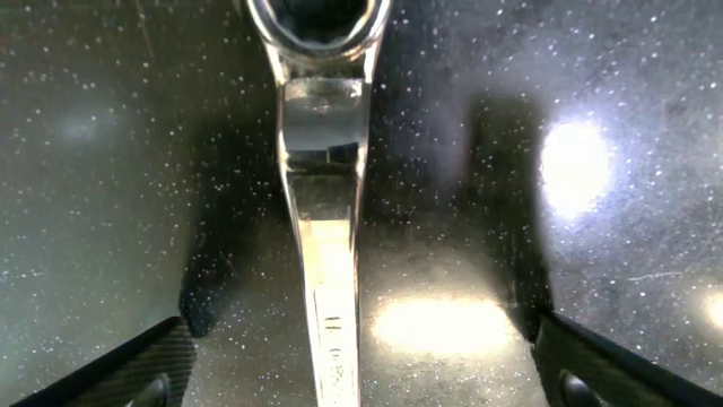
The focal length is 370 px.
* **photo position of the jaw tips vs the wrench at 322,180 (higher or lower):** lower
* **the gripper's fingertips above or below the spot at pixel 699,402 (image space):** above
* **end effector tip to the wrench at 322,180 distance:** 4.6 cm
